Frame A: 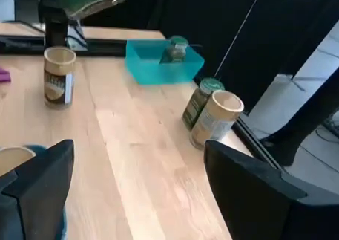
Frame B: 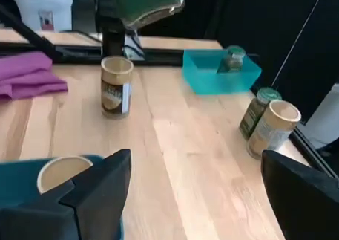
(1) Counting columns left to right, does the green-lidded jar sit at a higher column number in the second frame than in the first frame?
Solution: yes
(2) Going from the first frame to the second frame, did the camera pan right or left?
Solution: left
